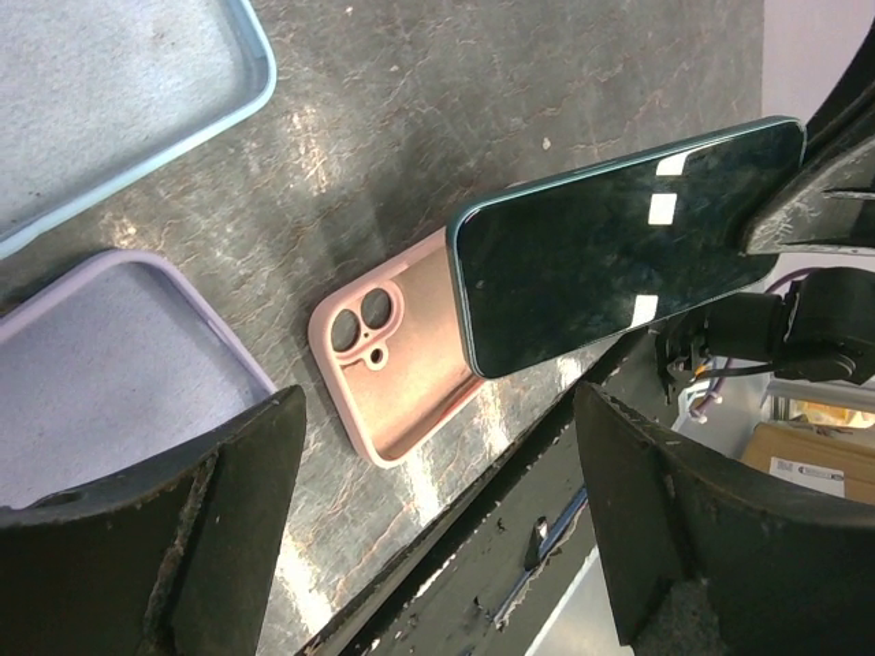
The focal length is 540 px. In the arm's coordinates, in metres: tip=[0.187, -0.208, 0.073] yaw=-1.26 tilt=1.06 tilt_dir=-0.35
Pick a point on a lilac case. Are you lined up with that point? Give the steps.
Lilac case: at (123, 368)
Going straight down, the gripper lands at: (306, 368)
Offset right in the image ≈ -0.060 m
Offset up in the image ≈ 0.009 m
Image right, in the arm's axes = (cos(yaw), sin(yaw)) = (cos(-1.26), sin(-1.26)) = (0.306, -0.952)
Image up, in the arm's axes = (-sin(yaw), cos(yaw)) = (0.952, 0.306)
Move = offset right × image right + offset up × image up = -0.060 × (0.306, -0.952) + 0.009 × (0.952, 0.306) = (-0.010, 0.060) m
New position = tip + move = (0.187, -0.208) + (-0.010, 0.060) = (0.177, -0.148) m
Length of the move = √((-0.010)² + 0.060²) = 0.061 m
Lined up (within 0.02 m)? 0.061 ≥ 0.02, so no
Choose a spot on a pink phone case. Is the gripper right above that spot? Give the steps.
Pink phone case: at (399, 383)
Going straight down, the gripper lands at: (306, 368)
Offset right in the image ≈ 0.044 m
Offset up in the image ≈ -0.013 m
Image right, in the arm's axes = (cos(yaw), sin(yaw)) = (cos(-1.26), sin(-1.26)) = (0.306, -0.952)
Image up, in the arm's axes = (-sin(yaw), cos(yaw)) = (0.952, 0.306)
Move = offset right × image right + offset up × image up = 0.044 × (0.306, -0.952) + (-0.013) × (0.952, 0.306) = (0.001, -0.046) m
New position = tip + move = (0.187, -0.208) + (0.001, -0.046) = (0.188, -0.254) m
Length of the move = √(0.001² + (-0.046)²) = 0.046 m
Lined up (within 0.02 m)? 0.046 ≥ 0.02, so no
